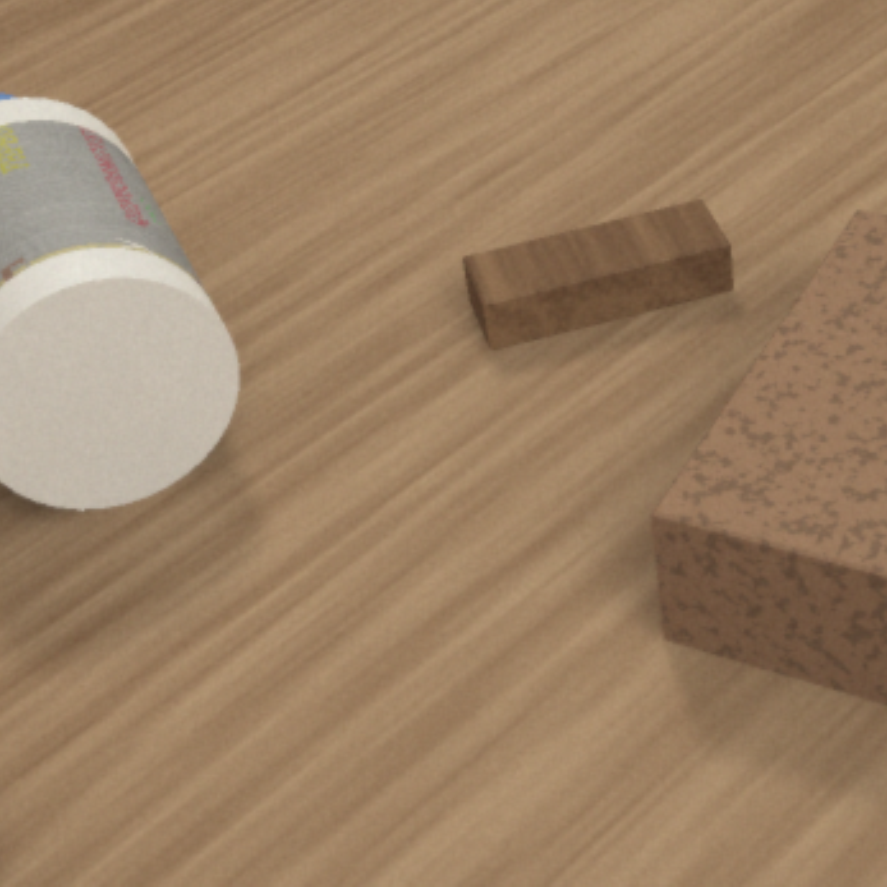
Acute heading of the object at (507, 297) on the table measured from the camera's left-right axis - 13°
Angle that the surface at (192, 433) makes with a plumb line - 0°
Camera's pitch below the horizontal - 39°
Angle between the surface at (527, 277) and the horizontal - 1°
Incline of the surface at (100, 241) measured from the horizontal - 20°
